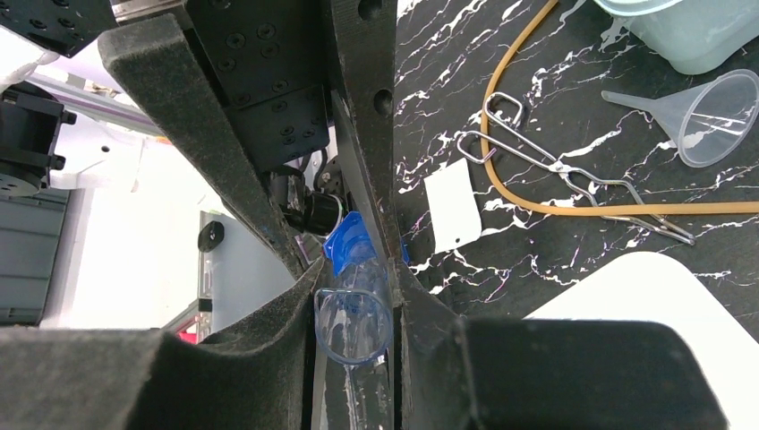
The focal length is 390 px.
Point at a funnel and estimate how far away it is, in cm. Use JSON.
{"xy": [704, 116], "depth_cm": 28.6}
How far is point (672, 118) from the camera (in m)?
0.278
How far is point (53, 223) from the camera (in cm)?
204.3
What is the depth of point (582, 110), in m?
0.354
